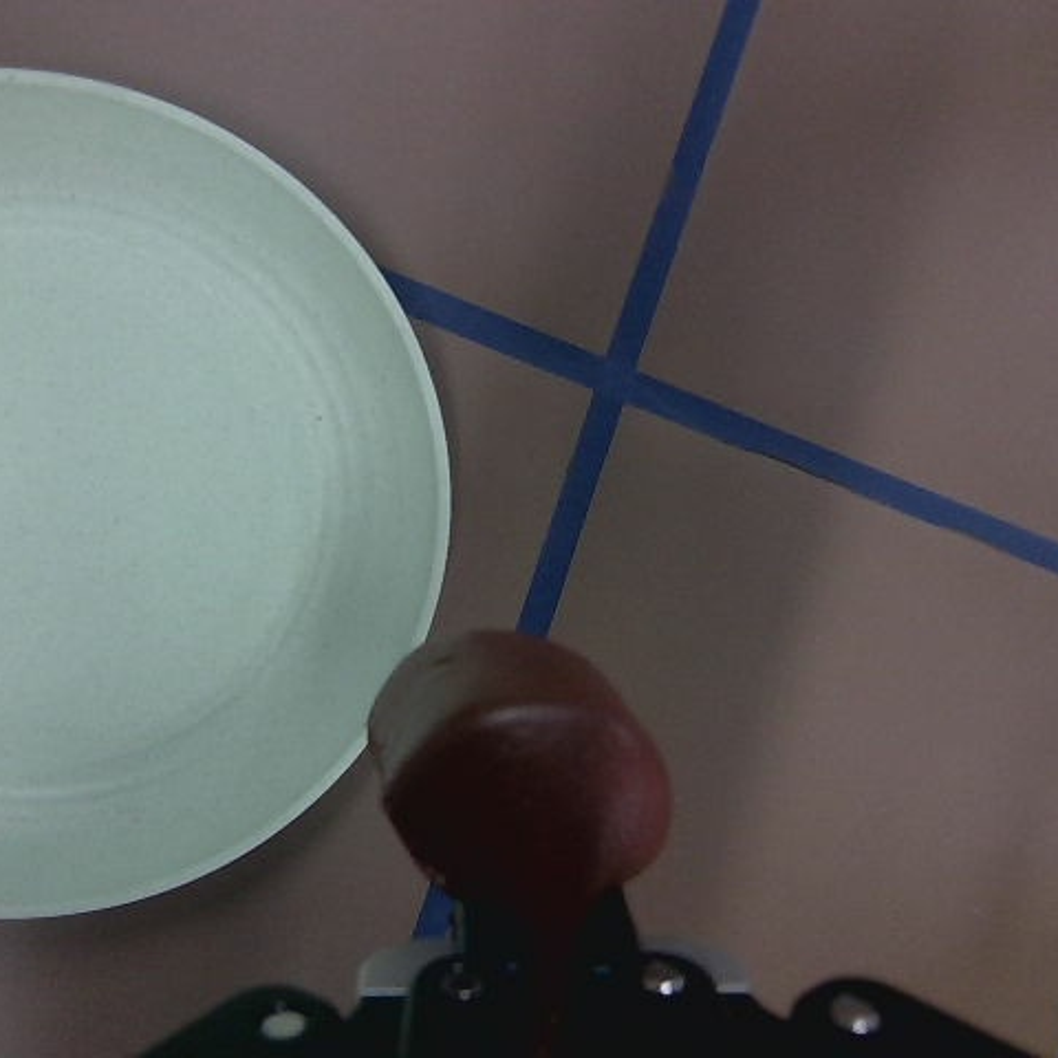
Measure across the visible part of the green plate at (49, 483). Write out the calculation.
True span ≈ 19.8 cm
Opposite edges: (95, 82), (95, 909)
Span in the image = 909 - 82 = 827 px
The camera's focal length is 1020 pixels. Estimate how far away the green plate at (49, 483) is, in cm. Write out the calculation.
Depth = focal length × true span / span in the image = 1020 × 19.8 / 827 = 24.4 cm
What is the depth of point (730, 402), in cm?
30.6
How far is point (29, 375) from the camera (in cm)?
25.7
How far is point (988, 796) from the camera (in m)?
0.34
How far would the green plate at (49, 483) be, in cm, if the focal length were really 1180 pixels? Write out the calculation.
Depth = focal length × true span / span in the image = 1180 × 19.8 / 827 = 28.3 cm
